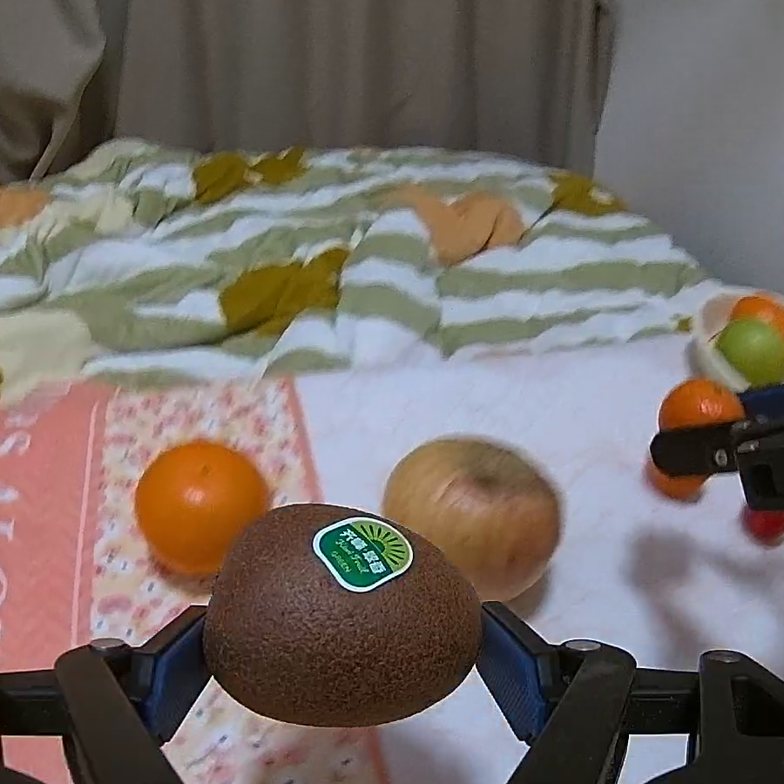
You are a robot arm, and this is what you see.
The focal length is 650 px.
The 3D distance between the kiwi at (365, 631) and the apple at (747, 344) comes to 35.8 centimetres.
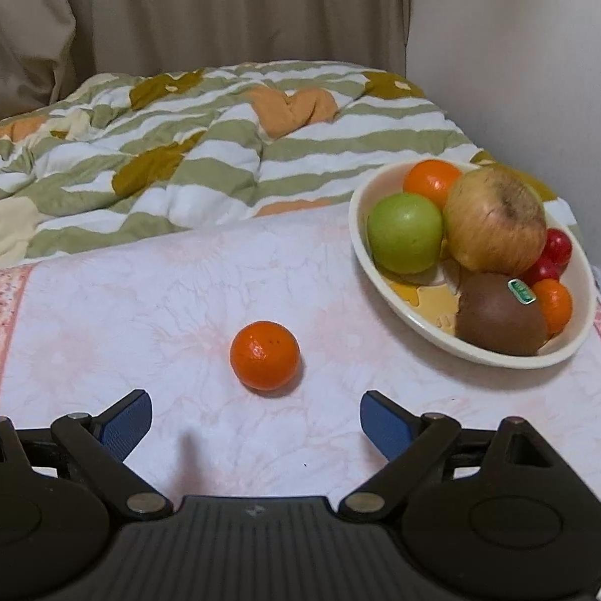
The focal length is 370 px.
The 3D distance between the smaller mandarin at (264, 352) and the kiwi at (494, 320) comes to 12.9 centimetres.
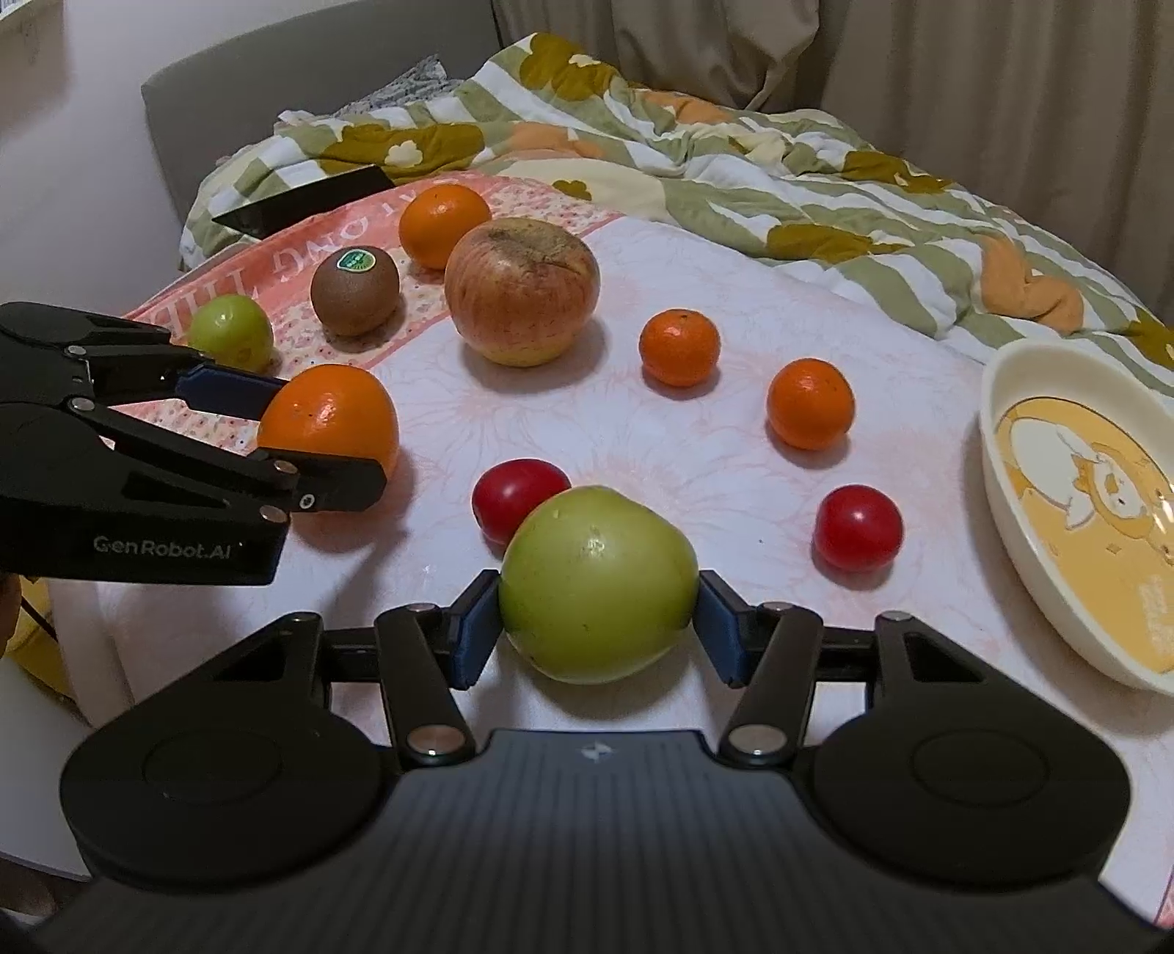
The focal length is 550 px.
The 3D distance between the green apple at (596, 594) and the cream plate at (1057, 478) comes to 23.3 centimetres.
